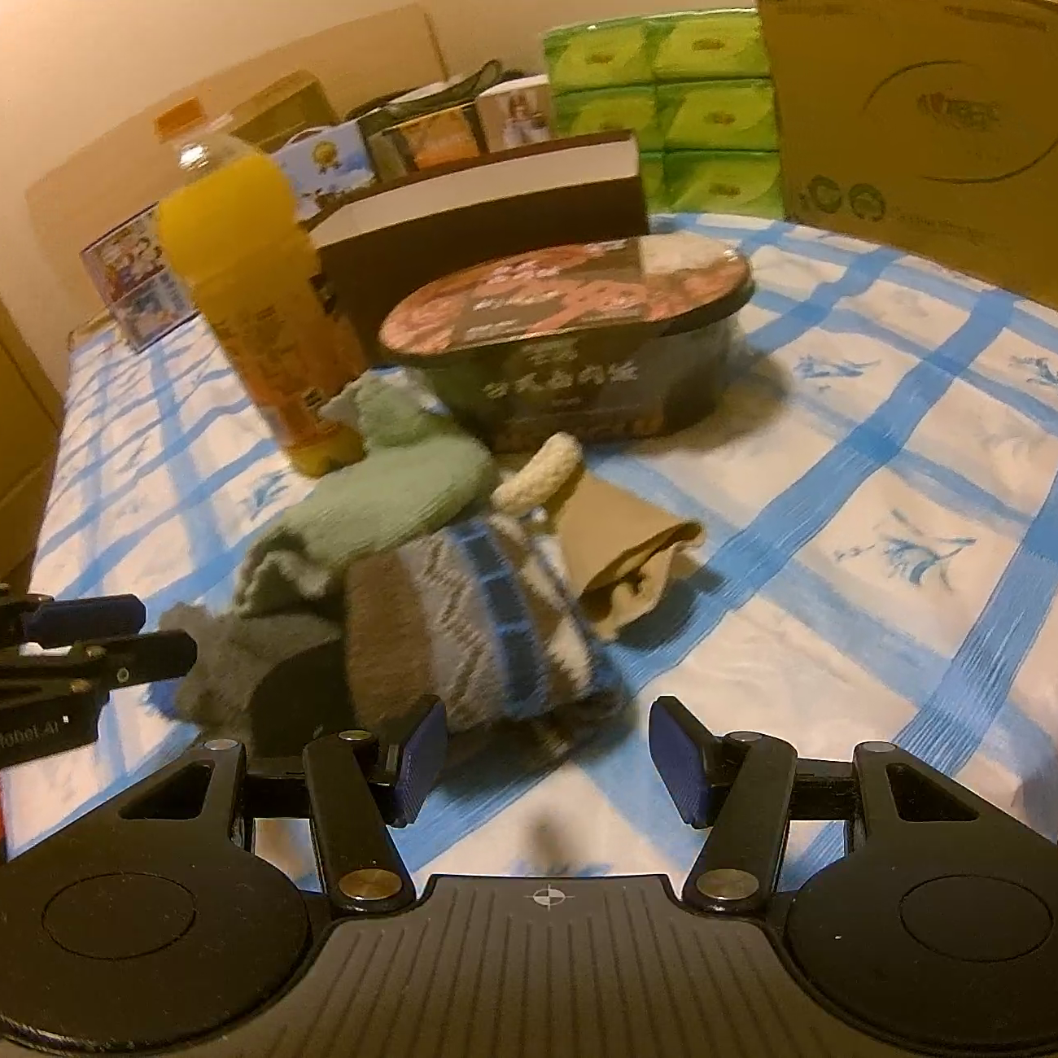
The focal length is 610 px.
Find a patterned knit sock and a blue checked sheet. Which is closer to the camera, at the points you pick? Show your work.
Patterned knit sock: at (461, 615), depth ≈ 20.6 cm
Blue checked sheet: at (936, 479), depth ≈ 26.6 cm
Comparison: 20.6 < 26.6
Closer: patterned knit sock
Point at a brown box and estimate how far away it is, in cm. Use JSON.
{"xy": [885, 145], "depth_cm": 37.9}
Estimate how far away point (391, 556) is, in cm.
24.1
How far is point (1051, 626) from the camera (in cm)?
19.5
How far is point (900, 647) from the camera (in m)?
0.21
